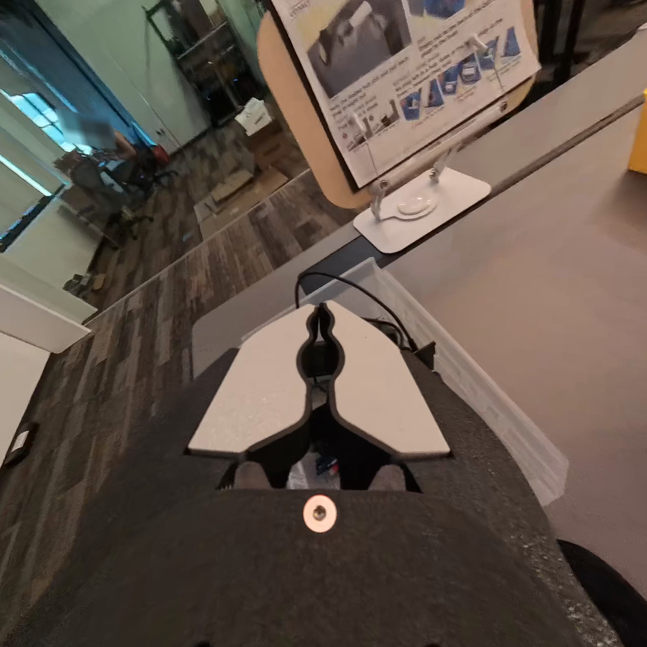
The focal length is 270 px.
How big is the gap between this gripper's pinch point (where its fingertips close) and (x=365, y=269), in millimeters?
241

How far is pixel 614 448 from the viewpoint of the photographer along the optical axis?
0.811 ft

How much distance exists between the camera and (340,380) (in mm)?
83

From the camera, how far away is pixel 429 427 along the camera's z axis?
70mm

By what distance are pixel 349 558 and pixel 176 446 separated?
0.146 feet

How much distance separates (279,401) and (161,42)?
23.390 feet

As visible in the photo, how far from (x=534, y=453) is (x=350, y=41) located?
47.1cm

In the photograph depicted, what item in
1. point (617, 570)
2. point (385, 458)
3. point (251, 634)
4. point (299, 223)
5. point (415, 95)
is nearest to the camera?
point (251, 634)

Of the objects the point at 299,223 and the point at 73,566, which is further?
the point at 299,223

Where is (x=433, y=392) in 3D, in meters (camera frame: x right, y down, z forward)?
(0.032, 0.020, 0.080)

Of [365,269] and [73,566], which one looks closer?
[73,566]

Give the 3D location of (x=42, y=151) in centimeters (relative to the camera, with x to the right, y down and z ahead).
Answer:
(-443.2, -271.5, 428.4)

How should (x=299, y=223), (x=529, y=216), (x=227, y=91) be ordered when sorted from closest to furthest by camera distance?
(x=529, y=216)
(x=299, y=223)
(x=227, y=91)

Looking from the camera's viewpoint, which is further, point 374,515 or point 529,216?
point 529,216

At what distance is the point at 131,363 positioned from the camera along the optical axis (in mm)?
2019

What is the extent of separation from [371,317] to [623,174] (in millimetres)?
422

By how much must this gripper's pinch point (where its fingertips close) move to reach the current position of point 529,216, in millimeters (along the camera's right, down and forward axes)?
(322, -159, 280)

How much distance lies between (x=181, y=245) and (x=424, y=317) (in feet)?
10.547

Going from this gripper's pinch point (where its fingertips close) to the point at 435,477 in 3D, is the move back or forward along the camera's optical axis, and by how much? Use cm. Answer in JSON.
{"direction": "back", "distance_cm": 8.5}

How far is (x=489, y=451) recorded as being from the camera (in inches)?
2.54

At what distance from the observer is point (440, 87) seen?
36.1 cm

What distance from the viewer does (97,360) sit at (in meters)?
2.263

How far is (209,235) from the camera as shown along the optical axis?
2741 mm

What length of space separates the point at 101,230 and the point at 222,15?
4.060m

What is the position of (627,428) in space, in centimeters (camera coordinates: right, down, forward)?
(28.2, 9.7, 25.1)

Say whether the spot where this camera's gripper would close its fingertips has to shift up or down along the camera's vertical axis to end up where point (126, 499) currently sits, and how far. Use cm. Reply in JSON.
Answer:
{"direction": "down", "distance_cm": 4.4}

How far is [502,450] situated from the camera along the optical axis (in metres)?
0.065
